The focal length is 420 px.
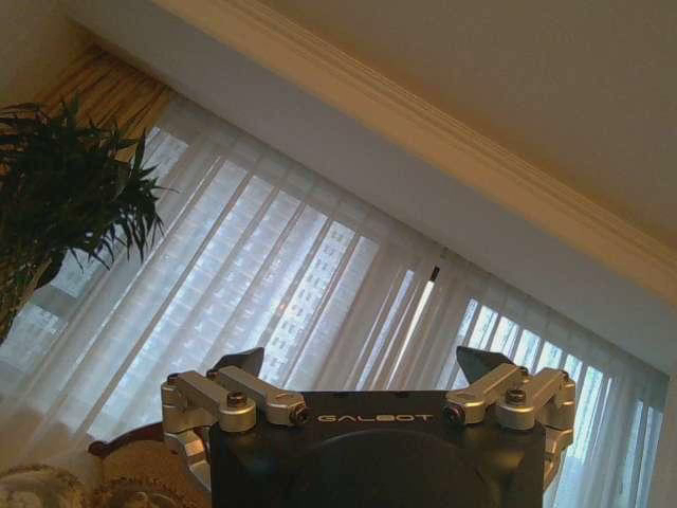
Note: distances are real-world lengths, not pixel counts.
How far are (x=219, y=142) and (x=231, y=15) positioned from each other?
88.4 cm

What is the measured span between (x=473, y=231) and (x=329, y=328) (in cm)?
96.0

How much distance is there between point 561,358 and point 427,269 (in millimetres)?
1051

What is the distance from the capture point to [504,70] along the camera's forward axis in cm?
150.4

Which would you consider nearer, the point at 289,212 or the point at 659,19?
the point at 659,19

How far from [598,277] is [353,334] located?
1.282 m

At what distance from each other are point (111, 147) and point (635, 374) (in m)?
3.294

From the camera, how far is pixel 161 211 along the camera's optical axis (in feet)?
7.676

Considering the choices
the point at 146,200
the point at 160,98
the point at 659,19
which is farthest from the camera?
the point at 160,98

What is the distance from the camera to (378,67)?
175.5 centimetres

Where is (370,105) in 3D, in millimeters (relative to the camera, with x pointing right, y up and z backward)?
(134, 651, -1760)

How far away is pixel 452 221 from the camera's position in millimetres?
2112

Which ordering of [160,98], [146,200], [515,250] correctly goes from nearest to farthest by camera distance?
[146,200], [515,250], [160,98]

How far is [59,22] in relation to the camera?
203.4 cm

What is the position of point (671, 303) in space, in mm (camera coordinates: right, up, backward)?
(1494, -202, -1846)

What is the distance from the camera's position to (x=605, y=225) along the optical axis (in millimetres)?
1838

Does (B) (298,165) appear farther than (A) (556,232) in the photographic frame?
Yes

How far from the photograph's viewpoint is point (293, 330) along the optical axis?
2.345 m

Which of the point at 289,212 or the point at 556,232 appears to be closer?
the point at 556,232

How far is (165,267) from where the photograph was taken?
7.476 ft

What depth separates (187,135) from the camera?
2.475 m

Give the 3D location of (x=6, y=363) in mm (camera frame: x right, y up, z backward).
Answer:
(-1638, -519, -2025)

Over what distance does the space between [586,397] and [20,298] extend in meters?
3.082
